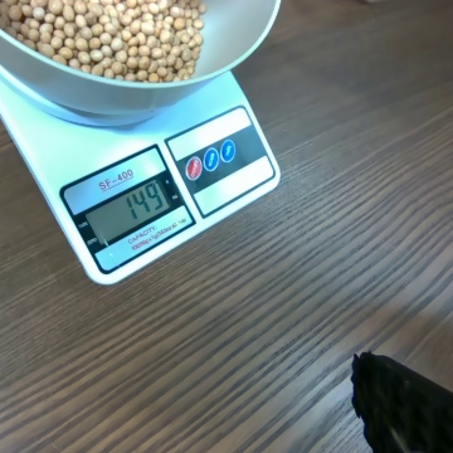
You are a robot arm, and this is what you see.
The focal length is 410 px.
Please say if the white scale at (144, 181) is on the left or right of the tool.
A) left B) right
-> A)
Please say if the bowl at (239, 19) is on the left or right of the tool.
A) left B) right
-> B)
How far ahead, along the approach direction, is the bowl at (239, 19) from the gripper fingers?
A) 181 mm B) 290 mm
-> A)
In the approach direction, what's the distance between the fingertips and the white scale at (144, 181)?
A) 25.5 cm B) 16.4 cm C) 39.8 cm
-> B)
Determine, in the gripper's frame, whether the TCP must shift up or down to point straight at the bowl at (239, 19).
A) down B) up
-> B)
